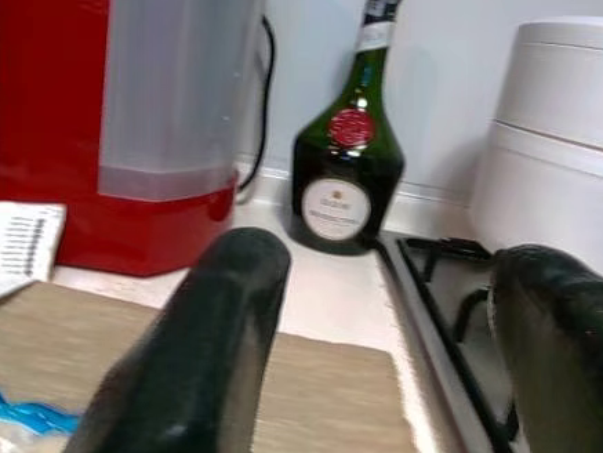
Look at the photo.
What margin of depth does the surface at <84, 319> have over the surface at <505, 340>, in inches? Round it.

9 inches

Determine whether the surface at <79, 387> is positioned at a distance of less than 20 inches from the camera. Write 1 for yes and 0 for no.

1

Find the depth of the surface at <581, 111>. (Unit: inches) Round it.

13 inches

Please estimate how far the surface at <505, 340> lies from the surface at <249, 11>. (Unit: inches) Round it.

14 inches

